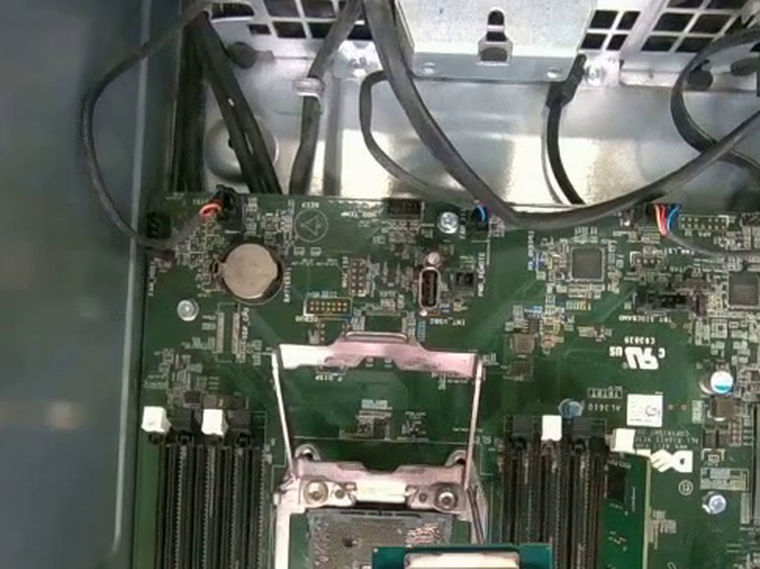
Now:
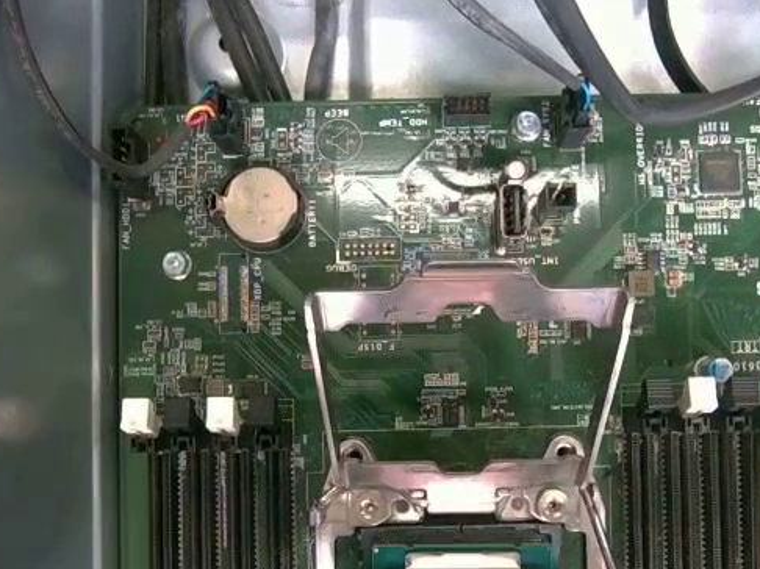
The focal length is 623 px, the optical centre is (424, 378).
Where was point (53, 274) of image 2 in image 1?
[101, 317]
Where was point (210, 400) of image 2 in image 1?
[205, 411]
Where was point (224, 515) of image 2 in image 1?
[211, 493]
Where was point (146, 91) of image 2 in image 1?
[171, 174]
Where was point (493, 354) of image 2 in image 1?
[413, 388]
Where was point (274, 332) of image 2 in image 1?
[255, 362]
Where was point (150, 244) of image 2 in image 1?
[169, 293]
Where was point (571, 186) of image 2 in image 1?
[472, 272]
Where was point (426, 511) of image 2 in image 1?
[356, 499]
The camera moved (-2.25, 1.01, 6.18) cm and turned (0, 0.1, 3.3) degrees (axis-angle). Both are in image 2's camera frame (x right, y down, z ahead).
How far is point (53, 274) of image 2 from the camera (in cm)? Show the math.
Same point in image 1: (101, 317)
Lens distortion: small
Corrected for the turn = (101, 317) rotated by (0, -0.1, -3.3) degrees = (97, 336)
Parallax in y = 336 − 274 = 62 px
Pixels from centre = 336 − 378 = -42 px
Depth = (focal length × move down − pixels from centre × move ahead) / parallax = (623 × 1.01 − (-42) × 6.18) / 62 = (629.23 − (-259.56)) / 62 = 888.79 / 62 = 14.3 cm
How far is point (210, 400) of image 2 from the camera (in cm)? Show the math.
Same point in image 1: (205, 411)
Lens distortion: small
Corrected for the turn = (205, 411) rotated by (0, -0.1, -3.3) degrees = (206, 424)
Parallax in y = 424 − 400 = 24 px
Pixels from centre = 424 − 378 = 46 px
Depth = (focal length × move down − pixels from centre × move ahead) / parallax = (623 × 1.01 − 46 × 6.18) / 24 = (629.23 − 284.28) / 24 = 344.95 / 24 = 14.4 cm
